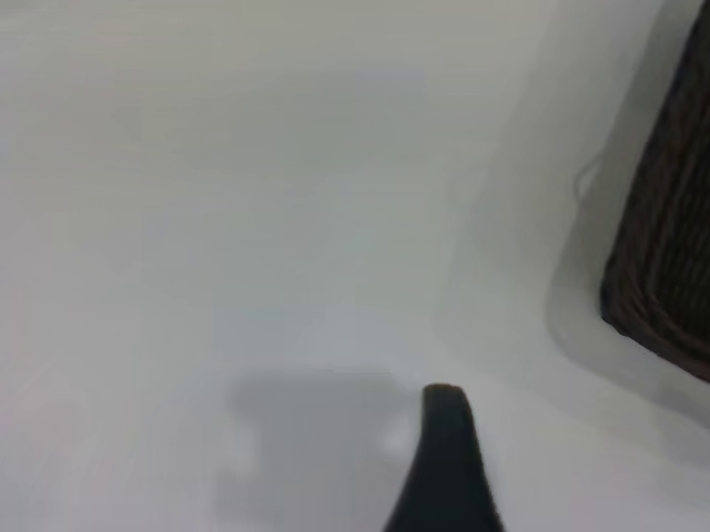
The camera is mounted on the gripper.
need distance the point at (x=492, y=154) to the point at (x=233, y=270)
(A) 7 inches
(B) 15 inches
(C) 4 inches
(A)
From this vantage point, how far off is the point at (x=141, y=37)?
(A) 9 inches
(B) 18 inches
(B)
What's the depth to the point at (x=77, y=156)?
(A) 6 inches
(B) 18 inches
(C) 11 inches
(B)
